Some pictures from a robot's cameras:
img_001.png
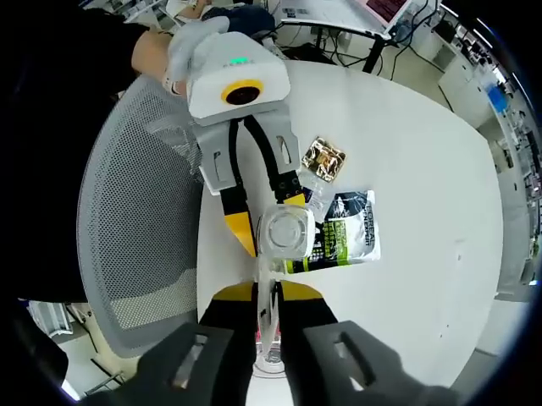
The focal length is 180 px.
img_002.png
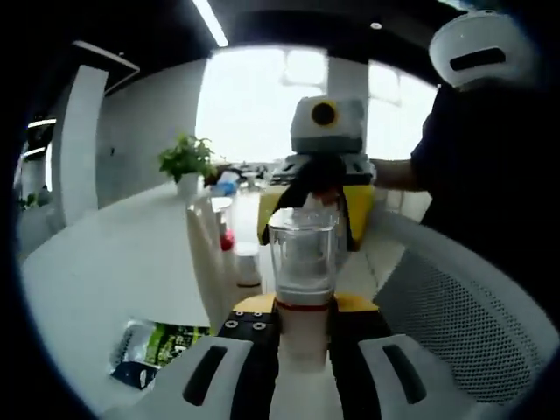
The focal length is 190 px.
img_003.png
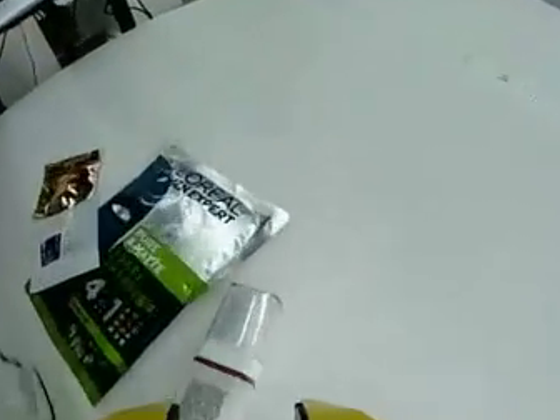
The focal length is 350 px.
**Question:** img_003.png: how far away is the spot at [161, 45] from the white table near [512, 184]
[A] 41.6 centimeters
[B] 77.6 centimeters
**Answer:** [A] 41.6 centimeters

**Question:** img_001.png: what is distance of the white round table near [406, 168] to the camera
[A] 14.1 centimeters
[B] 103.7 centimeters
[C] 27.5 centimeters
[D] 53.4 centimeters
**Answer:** [C] 27.5 centimeters

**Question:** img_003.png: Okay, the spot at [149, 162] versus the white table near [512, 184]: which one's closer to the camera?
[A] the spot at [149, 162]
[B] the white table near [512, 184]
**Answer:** [B] the white table near [512, 184]

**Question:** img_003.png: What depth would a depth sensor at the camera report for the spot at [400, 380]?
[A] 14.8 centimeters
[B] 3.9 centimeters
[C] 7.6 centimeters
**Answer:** [A] 14.8 centimeters

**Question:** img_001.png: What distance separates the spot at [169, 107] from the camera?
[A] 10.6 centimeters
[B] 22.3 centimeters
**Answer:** [B] 22.3 centimeters

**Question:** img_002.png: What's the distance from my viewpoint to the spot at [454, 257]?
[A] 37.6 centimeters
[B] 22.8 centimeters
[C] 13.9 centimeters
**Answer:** [C] 13.9 centimeters

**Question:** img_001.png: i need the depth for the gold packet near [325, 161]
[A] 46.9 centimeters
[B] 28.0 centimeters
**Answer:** [B] 28.0 centimeters

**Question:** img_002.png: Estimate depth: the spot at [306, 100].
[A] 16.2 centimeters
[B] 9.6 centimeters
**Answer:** [A] 16.2 centimeters

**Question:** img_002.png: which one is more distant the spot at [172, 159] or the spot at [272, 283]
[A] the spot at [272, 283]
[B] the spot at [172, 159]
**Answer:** [B] the spot at [172, 159]

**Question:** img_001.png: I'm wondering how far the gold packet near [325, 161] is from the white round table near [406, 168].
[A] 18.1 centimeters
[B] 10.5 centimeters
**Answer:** [A] 18.1 centimeters

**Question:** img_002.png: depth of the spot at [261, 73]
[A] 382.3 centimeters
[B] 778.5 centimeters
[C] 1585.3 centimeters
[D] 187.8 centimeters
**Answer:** [D] 187.8 centimeters

